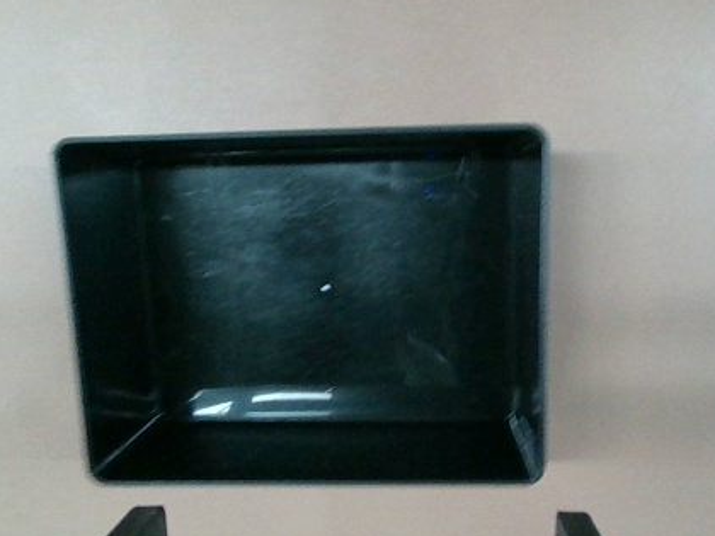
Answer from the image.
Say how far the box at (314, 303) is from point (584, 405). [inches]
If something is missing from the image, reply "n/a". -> approx. 9.2 inches
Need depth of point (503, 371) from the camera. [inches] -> approx. 20.4 inches
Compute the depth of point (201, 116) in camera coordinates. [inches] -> approx. 20.8 inches
